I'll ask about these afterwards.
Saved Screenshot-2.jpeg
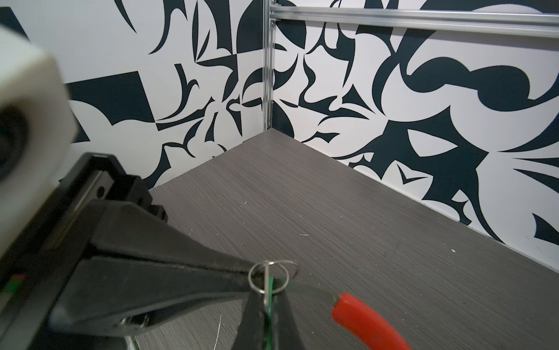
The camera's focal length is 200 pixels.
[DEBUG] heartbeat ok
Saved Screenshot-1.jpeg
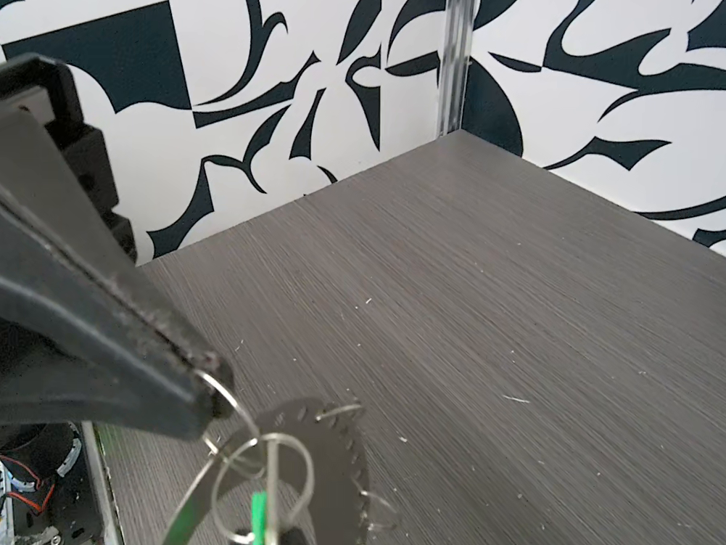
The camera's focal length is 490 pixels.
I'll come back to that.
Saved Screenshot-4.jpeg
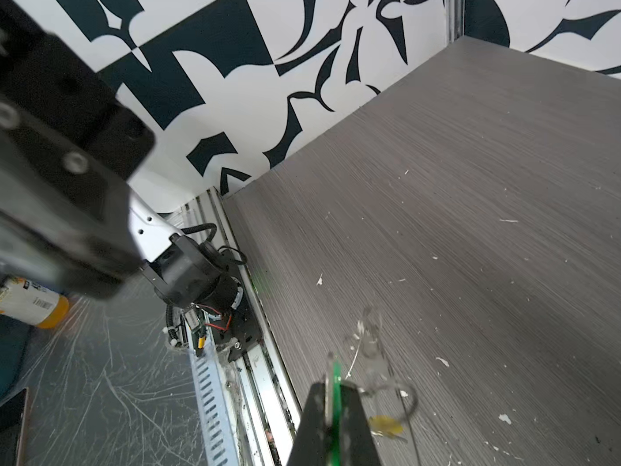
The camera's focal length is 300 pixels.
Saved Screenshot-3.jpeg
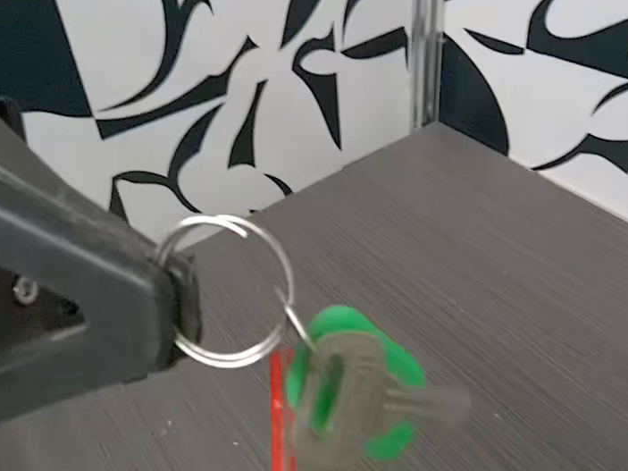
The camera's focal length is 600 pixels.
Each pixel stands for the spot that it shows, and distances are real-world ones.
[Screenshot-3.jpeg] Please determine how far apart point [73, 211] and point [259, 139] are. about 28.3 inches
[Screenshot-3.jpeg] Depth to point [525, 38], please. about 30.1 inches
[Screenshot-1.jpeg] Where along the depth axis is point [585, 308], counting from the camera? about 23.5 inches
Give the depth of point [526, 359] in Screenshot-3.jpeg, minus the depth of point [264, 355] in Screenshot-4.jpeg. 4.7 inches
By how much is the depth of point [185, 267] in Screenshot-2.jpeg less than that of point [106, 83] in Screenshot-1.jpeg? 19.1 inches
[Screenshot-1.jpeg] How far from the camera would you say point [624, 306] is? about 23.6 inches
